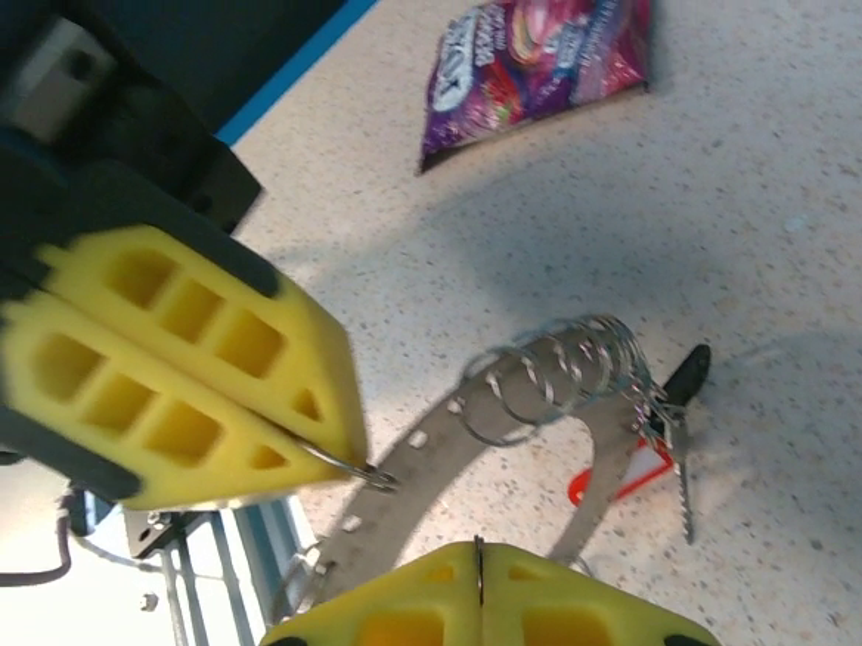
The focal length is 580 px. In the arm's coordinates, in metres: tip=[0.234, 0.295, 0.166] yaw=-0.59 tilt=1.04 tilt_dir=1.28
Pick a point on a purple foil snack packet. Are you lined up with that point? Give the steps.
Purple foil snack packet: at (520, 62)
Spot straight below the gripper: (671, 632)
Offset right in the image ≈ -0.031 m
Offset up in the image ≈ 0.312 m
Image right, in the arm's axes = (cos(yaw), sin(yaw)) = (cos(-0.59), sin(-0.59)) = (0.831, -0.556)
Image up, in the arm's axes = (-sin(yaw), cos(yaw)) = (0.556, 0.831)
Move = offset right × image right + offset up × image up = -0.031 × (0.831, -0.556) + 0.312 × (0.556, 0.831) = (0.148, 0.277) m
Goal = tip + move = (0.234, 0.295) + (0.148, 0.277) = (0.382, 0.572) m
Distance to move = √(0.148² + 0.277²) = 0.314 m
Lined up (within 0.02 m)? 0.314 ≥ 0.02, so no
